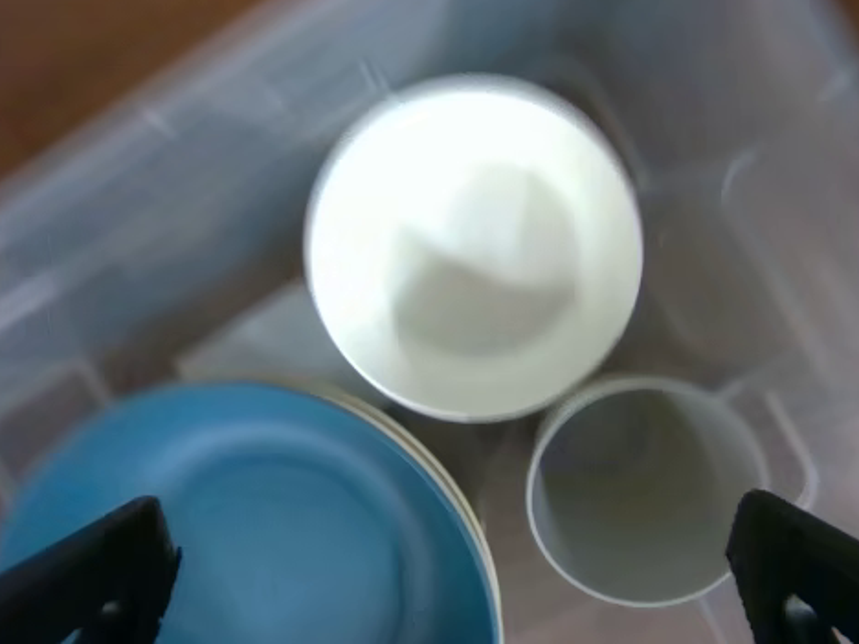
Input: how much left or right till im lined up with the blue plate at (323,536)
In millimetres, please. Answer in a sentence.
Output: Compared with the fingertips, the blue plate at (323,536) sits off to the side by 61 millimetres left.
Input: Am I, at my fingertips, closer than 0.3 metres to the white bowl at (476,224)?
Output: yes
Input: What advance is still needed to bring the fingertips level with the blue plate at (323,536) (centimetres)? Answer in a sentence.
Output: The fingertips would draw even with the blue plate at (323,536) after a forward move of 12.7 centimetres.
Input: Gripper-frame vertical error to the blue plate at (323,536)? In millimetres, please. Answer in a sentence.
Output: The up/down move of the end effector in its own frame that lines it up with the blue plate at (323,536) is 137 millimetres down.
